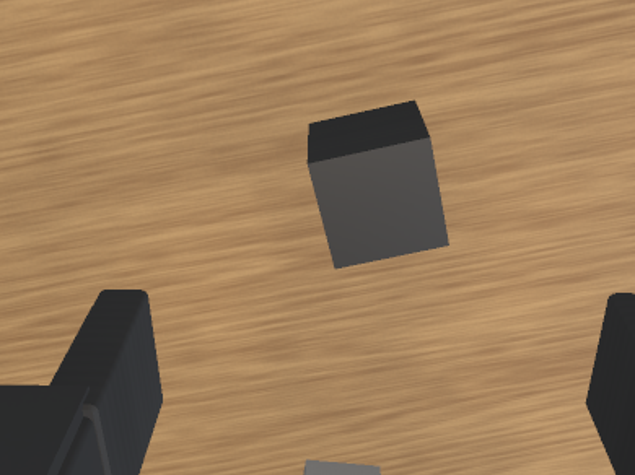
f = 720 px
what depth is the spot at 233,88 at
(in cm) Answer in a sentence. In camera coordinates, the spot at 233,88 has a depth of 18.1 centimeters.
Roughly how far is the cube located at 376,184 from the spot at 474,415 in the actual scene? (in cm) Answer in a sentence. Taking depth into account, the cube located at 376,184 and the spot at 474,415 are 10.3 centimeters apart.
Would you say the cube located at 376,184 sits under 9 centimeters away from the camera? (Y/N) N
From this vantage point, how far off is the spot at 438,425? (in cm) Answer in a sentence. Measured from the camera, the spot at 438,425 is 23.2 centimeters away.
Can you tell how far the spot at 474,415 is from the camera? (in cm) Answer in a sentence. Along the camera's viewing axis, the spot at 474,415 is 23.0 centimeters out.
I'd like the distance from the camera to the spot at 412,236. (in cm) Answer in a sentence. The range from the camera to the spot at 412,236 is 16.9 centimeters.
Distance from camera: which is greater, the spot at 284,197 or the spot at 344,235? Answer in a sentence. Of the spot at 284,197 and the spot at 344,235, the more remote from the camera is the spot at 284,197.
